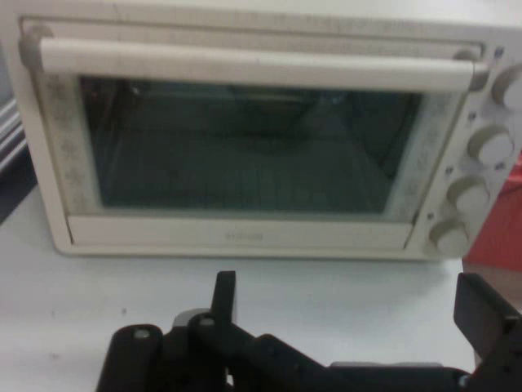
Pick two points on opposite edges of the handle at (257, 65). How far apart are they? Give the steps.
True size ≈ 37.4 cm
Edge pixels: (21, 47), (484, 84)
Size in pixels = √((484 - 21)² + (84 - 47)²) = 464 px
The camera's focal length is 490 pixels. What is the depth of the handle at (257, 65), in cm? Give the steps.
Distance from the camera = focal length · true size / size in pixels = 490 · 37.4 / 464 = 39.5 cm
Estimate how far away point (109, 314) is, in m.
0.548
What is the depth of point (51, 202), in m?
0.531
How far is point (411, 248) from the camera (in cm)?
60.5
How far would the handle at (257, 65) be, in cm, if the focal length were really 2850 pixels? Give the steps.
Distance from the camera = focal length · true size / size in pixels = 2850 · 37.4 / 464 = 229.7 cm
